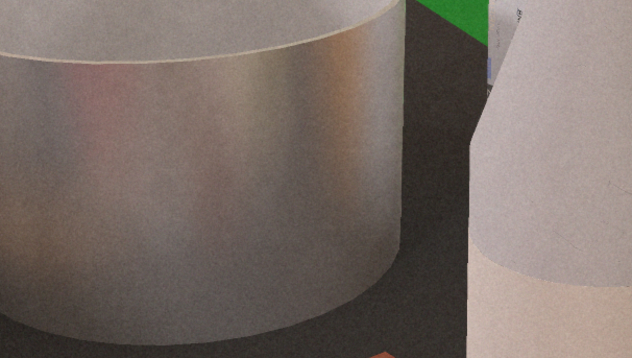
Input: I'd like the distance from the camera to the point at (270, 23).
[A] 361 cm
[B] 207 cm
[C] 68 cm
[D] 119 cm
Output: C
Input: What is the distance between the camera and the pot at pixel (180, 145)?
[A] 23 cm
[B] 5 cm
[C] 51 cm
[D] 11 cm
Output: C
Input: The point at (235, 289) is how far from the camera?
[A] 29 cm
[B] 53 cm
[C] 98 cm
Output: B
Input: Determine whether the point at (536, 169) or the point at (128, 151) is closer to the camera.
[A] the point at (128, 151)
[B] the point at (536, 169)
Output: B
Input: How far from the camera would you say the point at (256, 14) is?
[A] 137 cm
[B] 68 cm
[C] 34 cm
[D] 17 cm
Output: B
Input: How much distance separates the camera from the point at (338, 181)?
[A] 91 cm
[B] 152 cm
[C] 54 cm
[D] 32 cm
Output: C
Input: Please determine how far apart the point at (536, 169) and the pot at pixel (180, 145) are.
[A] 42 cm
[B] 10 cm
[C] 21 cm
Output: C
